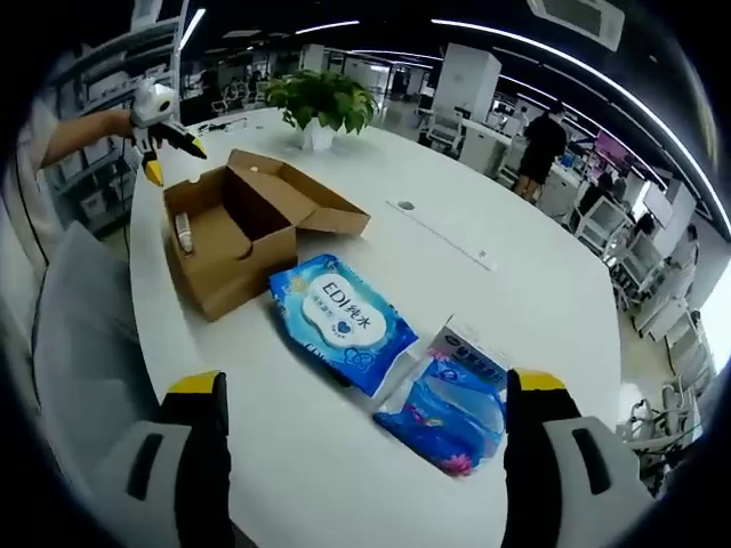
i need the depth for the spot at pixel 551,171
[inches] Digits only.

76.1

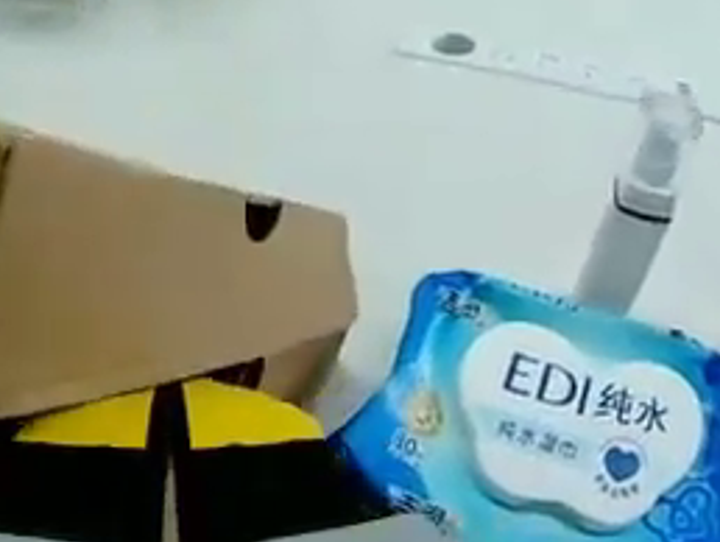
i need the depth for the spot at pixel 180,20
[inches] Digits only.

20.8

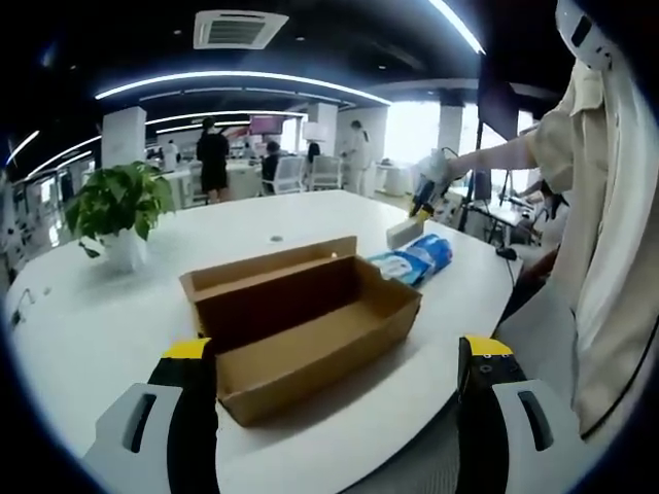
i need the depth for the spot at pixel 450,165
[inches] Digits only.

18.5

